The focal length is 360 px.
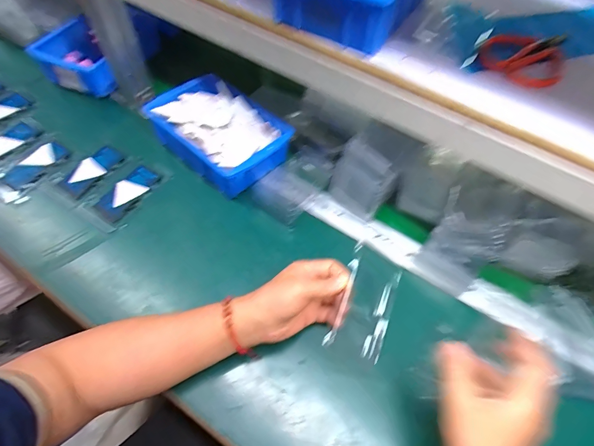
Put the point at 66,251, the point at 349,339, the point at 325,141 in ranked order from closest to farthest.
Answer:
the point at 349,339
the point at 66,251
the point at 325,141

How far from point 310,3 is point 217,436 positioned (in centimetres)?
45.3

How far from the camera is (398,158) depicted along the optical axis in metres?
0.490

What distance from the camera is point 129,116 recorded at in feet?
2.103

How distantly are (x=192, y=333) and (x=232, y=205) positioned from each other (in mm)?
215

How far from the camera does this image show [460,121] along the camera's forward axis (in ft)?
1.173

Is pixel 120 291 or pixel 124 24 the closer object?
pixel 120 291

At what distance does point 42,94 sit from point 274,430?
2.237 ft

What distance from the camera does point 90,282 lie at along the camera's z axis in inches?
18.48

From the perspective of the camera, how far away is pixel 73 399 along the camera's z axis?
35.4 centimetres

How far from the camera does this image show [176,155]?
59.1 cm

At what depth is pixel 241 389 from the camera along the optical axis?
0.407m

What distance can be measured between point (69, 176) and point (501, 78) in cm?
58.6

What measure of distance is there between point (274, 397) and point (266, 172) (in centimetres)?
31.4

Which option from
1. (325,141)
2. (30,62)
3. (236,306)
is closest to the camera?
(236,306)

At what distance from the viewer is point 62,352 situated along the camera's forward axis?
0.368 metres

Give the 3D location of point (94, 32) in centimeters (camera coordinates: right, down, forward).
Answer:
(-37.4, -35.2, 67.0)

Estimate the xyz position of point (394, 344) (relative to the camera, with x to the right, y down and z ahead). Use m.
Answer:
(0.120, 0.149, 0.444)

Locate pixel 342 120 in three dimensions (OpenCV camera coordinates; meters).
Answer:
(0.069, -0.157, 0.557)

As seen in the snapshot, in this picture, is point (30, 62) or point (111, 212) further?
point (30, 62)

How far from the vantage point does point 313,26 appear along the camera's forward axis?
0.379 meters

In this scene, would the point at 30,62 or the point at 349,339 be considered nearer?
the point at 349,339

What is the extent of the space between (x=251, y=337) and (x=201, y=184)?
0.264 metres
